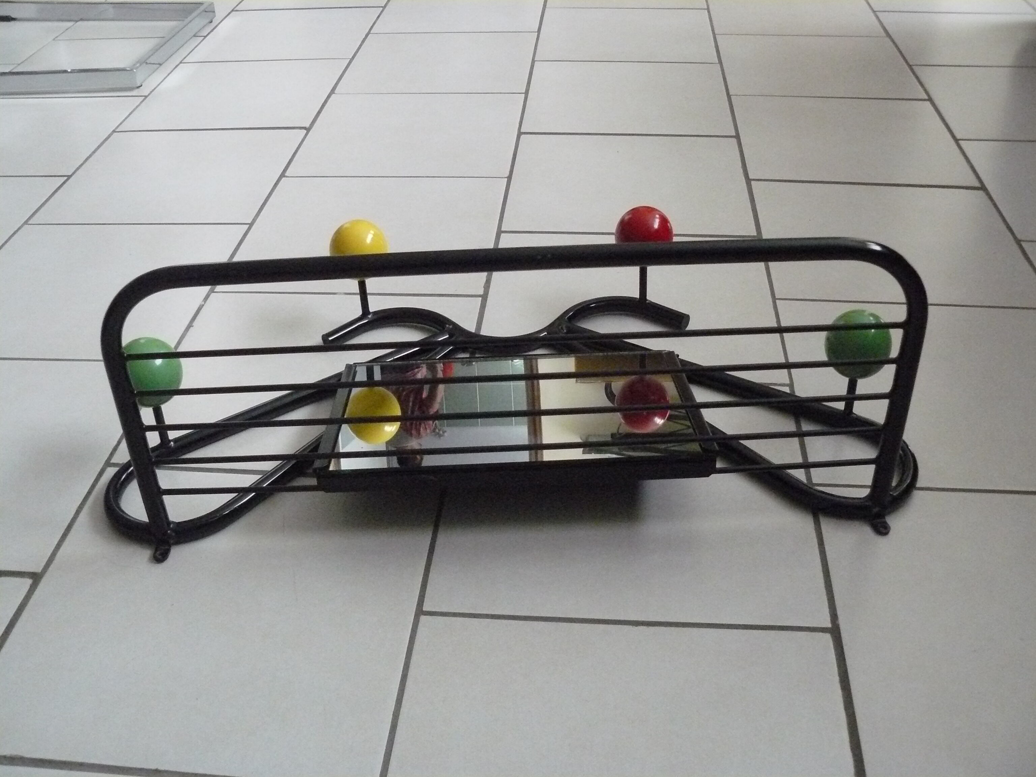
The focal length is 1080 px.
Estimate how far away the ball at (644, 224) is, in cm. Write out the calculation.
Opposite edges: (614, 230), (672, 229)
Physical size ≈ 6.1 cm
Apparent size = sqrt((672 - 614)^2 + (230 - 229)^2) = 58 px
Depth = focal length * physical size / apparent size = 1080 * 6.1 / 58 = 113.6 cm
